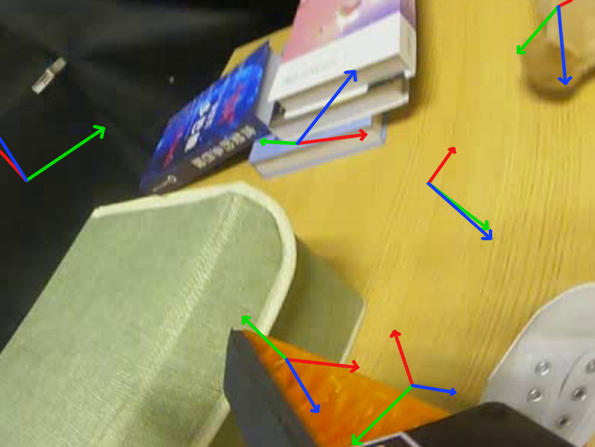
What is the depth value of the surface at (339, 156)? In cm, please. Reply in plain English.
Along the camera's viewing axis, the surface at (339, 156) is 55.4 cm out.
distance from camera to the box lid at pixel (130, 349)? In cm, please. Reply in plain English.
The camera's distance to the box lid at pixel (130, 349) comes out to 27.3 cm.
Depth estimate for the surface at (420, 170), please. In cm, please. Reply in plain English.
Measured from the camera, the surface at (420, 170) is 46.7 cm away.
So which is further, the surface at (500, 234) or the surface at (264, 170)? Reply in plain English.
When the surface at (500, 234) and the surface at (264, 170) are compared by camera distance, the farther is the surface at (264, 170).
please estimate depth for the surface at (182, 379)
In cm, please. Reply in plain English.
The range from the camera to the surface at (182, 379) is 26.0 cm.
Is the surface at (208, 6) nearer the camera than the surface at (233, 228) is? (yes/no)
no
